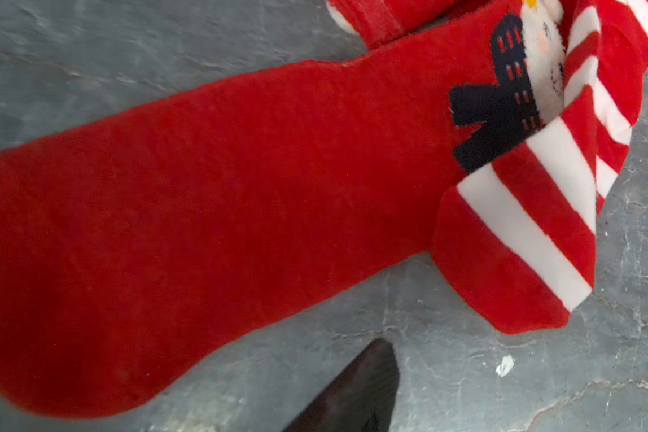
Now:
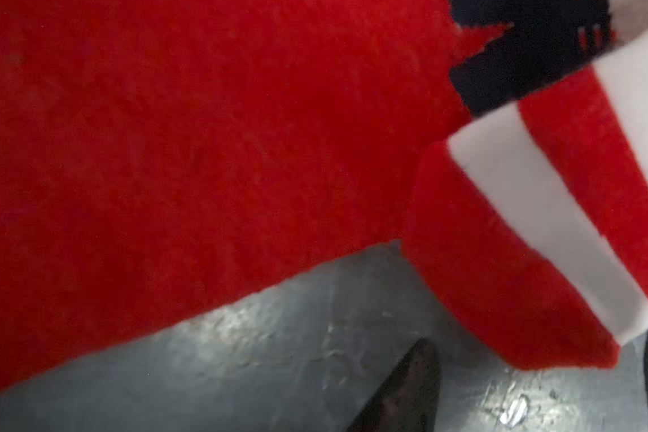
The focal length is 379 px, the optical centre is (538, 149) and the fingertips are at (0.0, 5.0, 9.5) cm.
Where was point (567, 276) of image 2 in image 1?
[529, 264]
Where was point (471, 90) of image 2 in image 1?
[466, 159]
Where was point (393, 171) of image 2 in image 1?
[423, 210]
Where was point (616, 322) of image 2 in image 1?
[564, 295]
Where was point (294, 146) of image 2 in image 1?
[368, 200]
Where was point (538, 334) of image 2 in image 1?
[515, 306]
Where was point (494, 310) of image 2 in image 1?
[486, 291]
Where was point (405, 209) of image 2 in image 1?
[432, 229]
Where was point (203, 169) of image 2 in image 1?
[319, 216]
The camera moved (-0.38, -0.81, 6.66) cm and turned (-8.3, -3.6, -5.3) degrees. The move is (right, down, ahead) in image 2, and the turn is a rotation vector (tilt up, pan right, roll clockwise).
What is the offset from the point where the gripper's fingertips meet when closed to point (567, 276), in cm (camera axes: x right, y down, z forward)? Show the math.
Match in image 1: (529, 264)
Lens distortion: small
With the camera's turn undone = (529, 264) rotated by (8.3, 3.6, 5.3) degrees = (545, 206)
Shift in y = 206 - 276 = -70 px
Pixels from centre = 206 - 149 = 57 px
Depth = (focal length * move down - pixels from centre * move ahead) / shift = (379 * (-0.81) - 57 * 6.66) / (-70) = (-306.99 - 379.62) / (-70) = -686.61 / (-70) = 9.8 cm
Right of the camera ~ 0.8 cm
Down from the camera ~ 3.1 cm
Offset = (right, down, depth) - fingertips = (0.8, 3.1, 9.8) - (0.0, 5.0, 9.5) = (0.8, -1.9, 0.3) cm
Would the fingertips close on that exact spot? maybe
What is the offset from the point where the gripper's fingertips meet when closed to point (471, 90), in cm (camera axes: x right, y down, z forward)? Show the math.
Match in image 1: (466, 159)
Lens distortion: small
With the camera's turn undone = (466, 159) rotated by (8.3, 3.6, 5.3) degrees = (492, 99)
Shift in x = 492 - 471 = 21 px
Pixels from centre = 492 - 538 = -46 px
Depth = (focal length * move right - pixels from centre * move ahead) / shift = (379 * (-0.38) - (-46) * 6.66) / 21 = (-144.02 - (-306.36)) / 21 = 162.34 / 21 = 7.7 cm
Right of the camera = (x - centre x) * depth / focal length = (471 - 538) * 7.7 / 379 = -1.4 cm
Down from the camera = (y - centre y) * depth / focal length = (90 - 149) * 7.7 / 379 = -1.2 cm
Offset = (right, down, depth) - fingertips = (-1.4, -1.2, 7.7) - (0.0, 5.0, 9.5) = (-1.4, -6.2, -1.8) cm
Would the fingertips close on that exact spot? no
